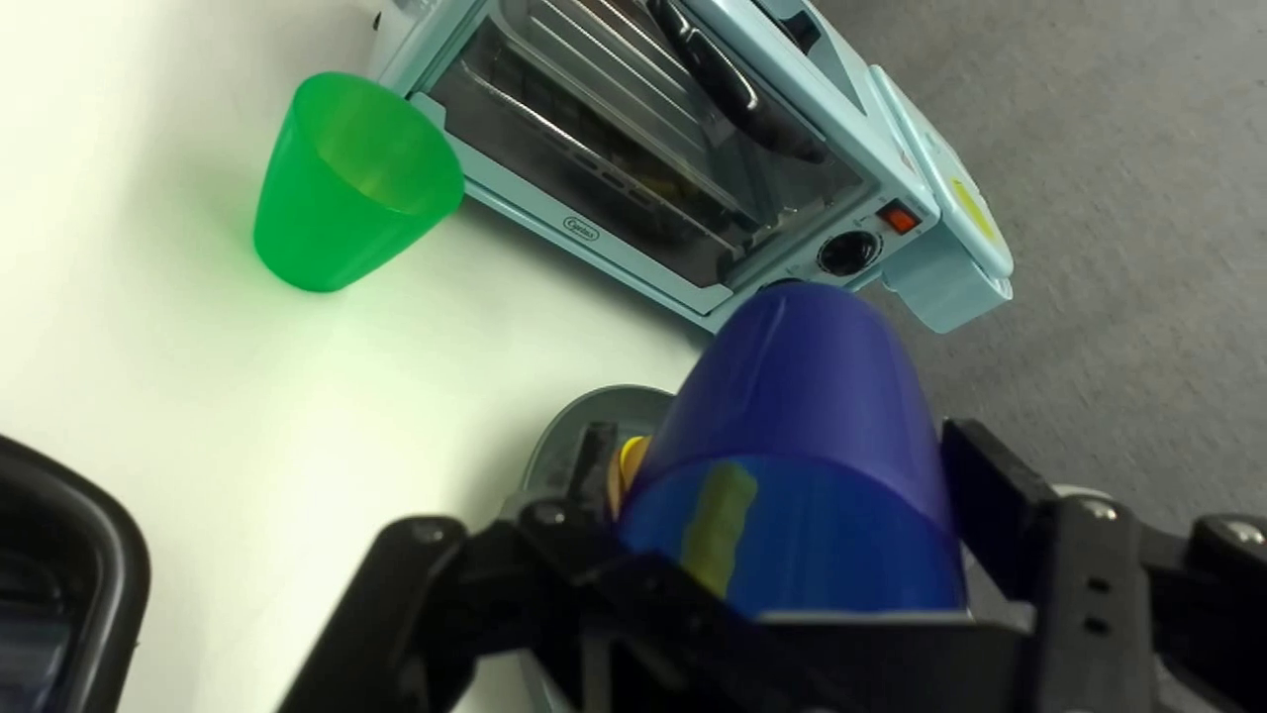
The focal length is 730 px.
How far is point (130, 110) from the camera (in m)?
0.323
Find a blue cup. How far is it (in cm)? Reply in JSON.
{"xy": [802, 376], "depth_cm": 14.9}
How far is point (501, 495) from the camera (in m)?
0.364
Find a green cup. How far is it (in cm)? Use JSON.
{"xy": [341, 198], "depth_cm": 29.9}
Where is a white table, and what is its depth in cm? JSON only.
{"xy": [327, 416], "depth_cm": 31.7}
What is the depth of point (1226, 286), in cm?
81.1
